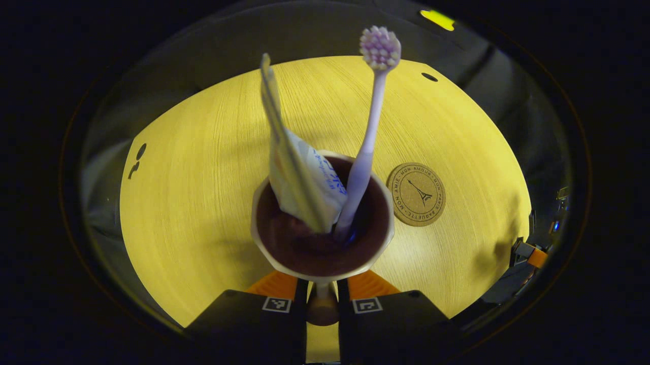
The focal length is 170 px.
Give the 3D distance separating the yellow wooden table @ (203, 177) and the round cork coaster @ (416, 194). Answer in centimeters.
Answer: 31.4
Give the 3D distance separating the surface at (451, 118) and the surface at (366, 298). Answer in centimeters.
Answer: 40.1
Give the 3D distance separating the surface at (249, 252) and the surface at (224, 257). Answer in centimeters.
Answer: 4.2
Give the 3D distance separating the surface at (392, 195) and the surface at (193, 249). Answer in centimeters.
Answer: 30.3
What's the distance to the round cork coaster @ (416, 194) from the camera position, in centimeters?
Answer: 20.1
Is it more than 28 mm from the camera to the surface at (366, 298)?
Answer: Yes
